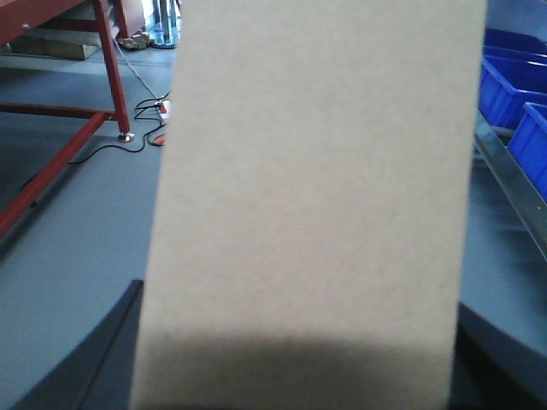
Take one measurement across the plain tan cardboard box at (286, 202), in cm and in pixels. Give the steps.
True size ≈ 5.4 cm
Opposite edges: (159, 190), (463, 219)
Size in the image = √((463 - 159)² + (219 - 190)²) = 305 px
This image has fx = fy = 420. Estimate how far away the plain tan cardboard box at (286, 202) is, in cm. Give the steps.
Depth = focal length · true size / size in the image = 420 · 5.4 / 305 = 7.4 cm
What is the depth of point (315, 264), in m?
0.074
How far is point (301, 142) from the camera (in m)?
0.075
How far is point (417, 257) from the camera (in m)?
0.075
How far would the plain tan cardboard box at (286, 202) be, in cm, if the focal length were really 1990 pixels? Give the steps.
Depth = focal length · true size / size in the image = 1990 · 5.4 / 305 = 35.2 cm
